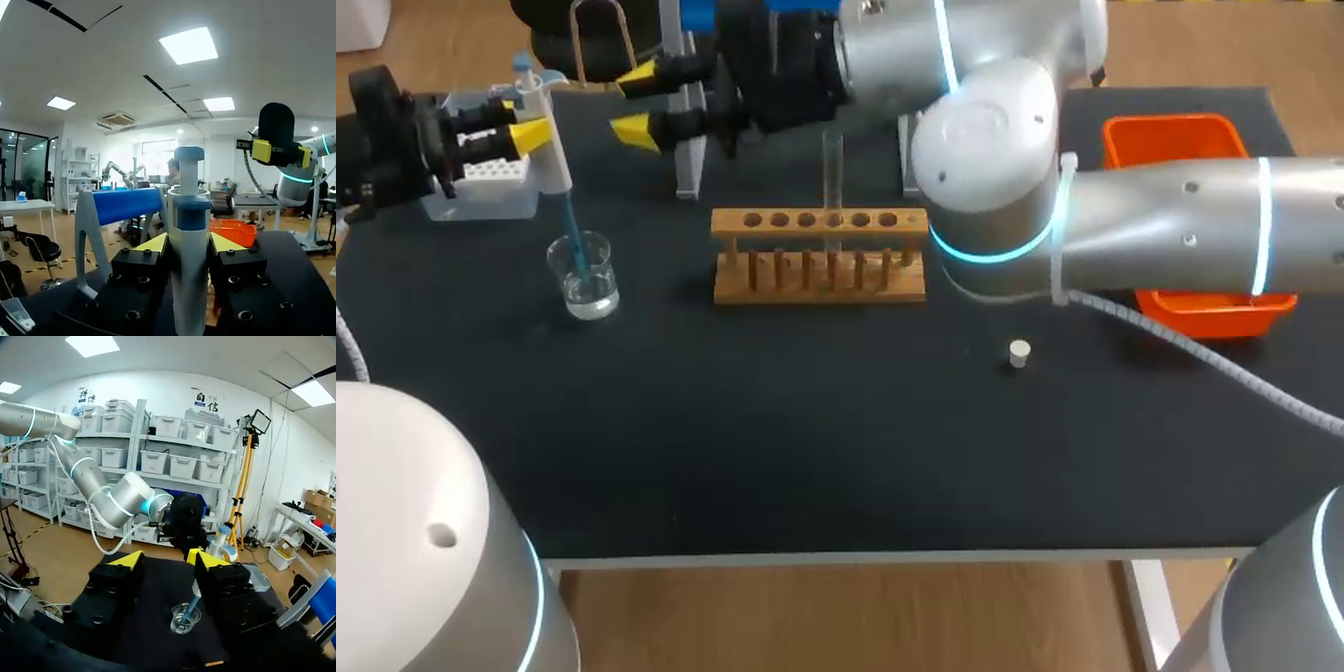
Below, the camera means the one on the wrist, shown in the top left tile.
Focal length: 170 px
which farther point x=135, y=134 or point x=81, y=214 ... point x=135, y=134
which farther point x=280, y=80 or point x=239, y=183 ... point x=239, y=183
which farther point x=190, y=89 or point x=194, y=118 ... point x=194, y=118
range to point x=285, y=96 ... 2.44 metres
